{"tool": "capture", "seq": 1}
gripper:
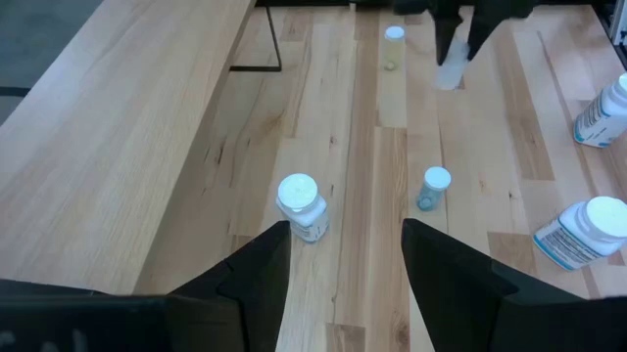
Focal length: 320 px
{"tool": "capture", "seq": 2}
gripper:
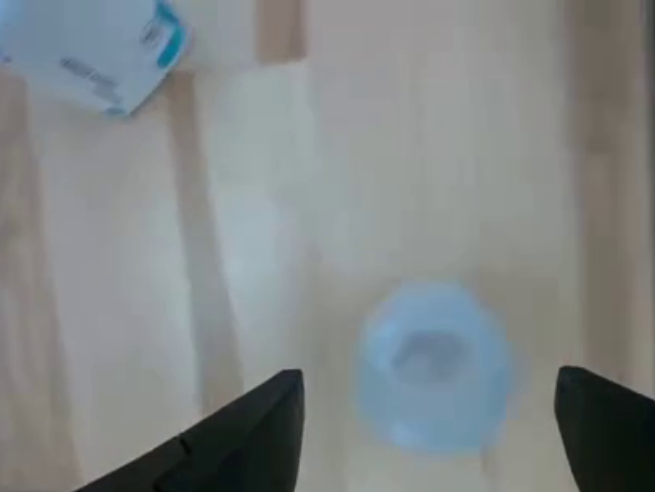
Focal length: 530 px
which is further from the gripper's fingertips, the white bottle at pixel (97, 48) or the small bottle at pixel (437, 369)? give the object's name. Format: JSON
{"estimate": "white bottle"}

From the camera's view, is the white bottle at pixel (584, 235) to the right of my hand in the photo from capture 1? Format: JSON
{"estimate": true}

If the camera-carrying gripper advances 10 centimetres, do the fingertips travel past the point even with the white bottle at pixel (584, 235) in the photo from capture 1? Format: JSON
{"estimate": false}

